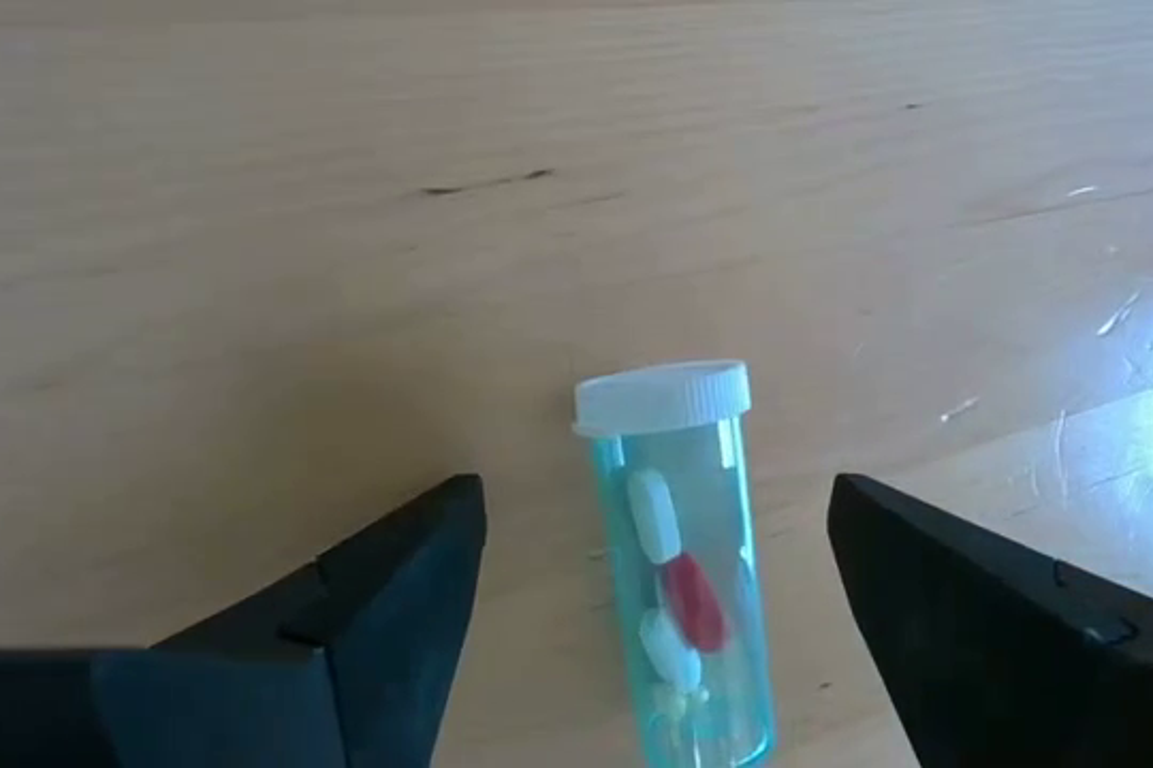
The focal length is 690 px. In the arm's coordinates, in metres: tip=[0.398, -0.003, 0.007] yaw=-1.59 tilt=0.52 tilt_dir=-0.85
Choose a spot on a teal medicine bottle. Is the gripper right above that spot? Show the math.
Teal medicine bottle: at (675, 574)
Going straight down, the gripper lands at: (650, 511)
Gap right in the image ≈ 0.004 m
Gap up in the image ≈ -0.011 m
Image right, in the arm's axes = (cos(yaw), sin(yaw)) = (cos(-1.59), sin(-1.59)) = (-0.019, -1.000)
Image up, in the arm's axes = (-sin(yaw), cos(yaw)) = (1.000, -0.019)
Move = gap right × image right + gap up × image up = 0.004 × (-0.019, -1.000) + (-0.011) × (1.000, -0.019) = (-0.011, -0.004) m
Target = tip + move = (0.398, -0.003) + (-0.011, -0.004) = (0.387, -0.007) m
Length of the move = √((-0.011)² + (-0.004)²) = 0.012 m
Lined up (within 0.02 m)? 0.012 < 0.02, so yes
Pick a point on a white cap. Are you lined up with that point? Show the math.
White cap: at (660, 400)
Going straight down, the gripper lands at: (650, 511)
Gap right in the image ≈ -0.001 m
Gap up in the image ≈ 0.018 m
Image right, in the arm's axes = (cos(yaw), sin(yaw)) = (cos(-1.59), sin(-1.59)) = (-0.019, -1.000)
Image up, in the arm's axes = (-sin(yaw), cos(yaw)) = (1.000, -0.019)
Move = gap right × image right + gap up × image up = -0.001 × (-0.019, -1.000) + 0.018 × (1.000, -0.019) = (0.018, 0.001) m
Target = tip + move = (0.398, -0.003) + (0.018, 0.001) = (0.416, -0.002) m
Length of the move = √(0.018² + 0.001²) = 0.018 m
Lined up (within 0.02 m)? 0.018 < 0.02, so yes
